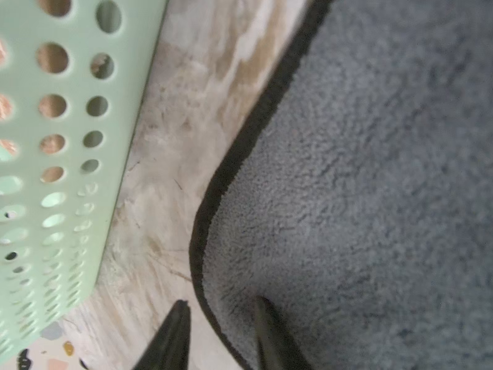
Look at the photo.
the mint green basket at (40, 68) lateral displacement from the fingertips ... Left 50 millimeters.
Vertical direction from the gripper axis to the mint green basket in wrist view ... Up.
